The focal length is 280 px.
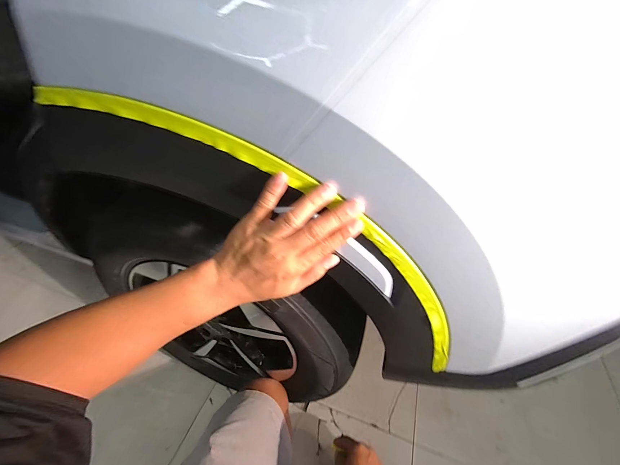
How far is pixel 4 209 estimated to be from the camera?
1.055m

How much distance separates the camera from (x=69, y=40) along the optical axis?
269 mm

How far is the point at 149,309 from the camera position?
261 mm

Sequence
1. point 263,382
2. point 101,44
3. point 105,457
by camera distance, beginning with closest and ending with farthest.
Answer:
point 101,44 → point 263,382 → point 105,457

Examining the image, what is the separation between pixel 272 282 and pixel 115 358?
16.2cm

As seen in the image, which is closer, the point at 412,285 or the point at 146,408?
the point at 412,285

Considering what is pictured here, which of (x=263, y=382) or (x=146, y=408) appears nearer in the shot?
(x=263, y=382)

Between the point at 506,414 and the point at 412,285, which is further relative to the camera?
the point at 506,414

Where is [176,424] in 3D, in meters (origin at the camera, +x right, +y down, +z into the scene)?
(-0.380, 0.545, 0.786)

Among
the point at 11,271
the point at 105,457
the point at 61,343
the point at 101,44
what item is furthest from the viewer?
the point at 11,271

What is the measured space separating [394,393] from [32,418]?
84.6 centimetres

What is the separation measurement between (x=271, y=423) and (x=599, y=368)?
3.586 ft

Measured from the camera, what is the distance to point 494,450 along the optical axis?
0.752 meters

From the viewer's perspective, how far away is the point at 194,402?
32.05 inches

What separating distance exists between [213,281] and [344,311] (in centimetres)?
32.8

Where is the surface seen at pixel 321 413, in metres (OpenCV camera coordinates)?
(0.034, 0.525, 0.799)

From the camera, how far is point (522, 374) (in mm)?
416

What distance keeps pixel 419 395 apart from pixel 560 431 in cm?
41.9

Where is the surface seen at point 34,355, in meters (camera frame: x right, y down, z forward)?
(-0.239, 0.107, 0.240)

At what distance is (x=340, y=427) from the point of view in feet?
2.557

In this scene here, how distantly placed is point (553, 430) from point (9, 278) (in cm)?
202.4

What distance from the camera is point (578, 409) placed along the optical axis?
838 mm

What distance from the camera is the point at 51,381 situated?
0.233 metres
